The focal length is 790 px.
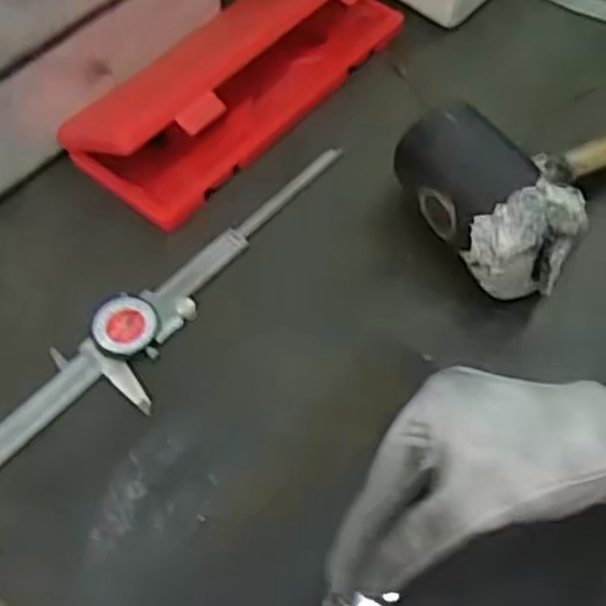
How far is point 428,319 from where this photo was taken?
479mm

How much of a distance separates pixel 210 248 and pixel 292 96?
0.141 meters

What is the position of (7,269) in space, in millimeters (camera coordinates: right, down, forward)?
(-183, -21, 501)

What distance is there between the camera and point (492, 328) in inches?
18.60

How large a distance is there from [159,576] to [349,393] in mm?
142

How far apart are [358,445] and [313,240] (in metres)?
0.141

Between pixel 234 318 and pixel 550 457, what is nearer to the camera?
pixel 550 457

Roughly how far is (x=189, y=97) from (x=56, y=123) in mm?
106

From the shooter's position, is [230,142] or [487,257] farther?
[230,142]

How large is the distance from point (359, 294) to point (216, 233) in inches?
3.94

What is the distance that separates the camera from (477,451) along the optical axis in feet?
1.015

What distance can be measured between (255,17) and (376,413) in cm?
28.3

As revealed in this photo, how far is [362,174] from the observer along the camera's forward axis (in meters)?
0.544

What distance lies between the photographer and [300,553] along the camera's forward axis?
0.415 metres

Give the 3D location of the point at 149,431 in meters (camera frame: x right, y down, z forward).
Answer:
(-0.085, 0.072, 0.450)

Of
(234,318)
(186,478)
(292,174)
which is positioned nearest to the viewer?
(186,478)

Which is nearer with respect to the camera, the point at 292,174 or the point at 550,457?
the point at 550,457

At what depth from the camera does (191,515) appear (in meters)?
0.426

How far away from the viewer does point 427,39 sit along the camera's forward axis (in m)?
0.597

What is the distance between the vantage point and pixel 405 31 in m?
0.595

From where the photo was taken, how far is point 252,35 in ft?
1.700

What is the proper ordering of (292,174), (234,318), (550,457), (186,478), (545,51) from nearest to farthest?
(550,457), (186,478), (234,318), (292,174), (545,51)

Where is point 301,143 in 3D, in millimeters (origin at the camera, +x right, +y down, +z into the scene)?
(-1, -111, 548)
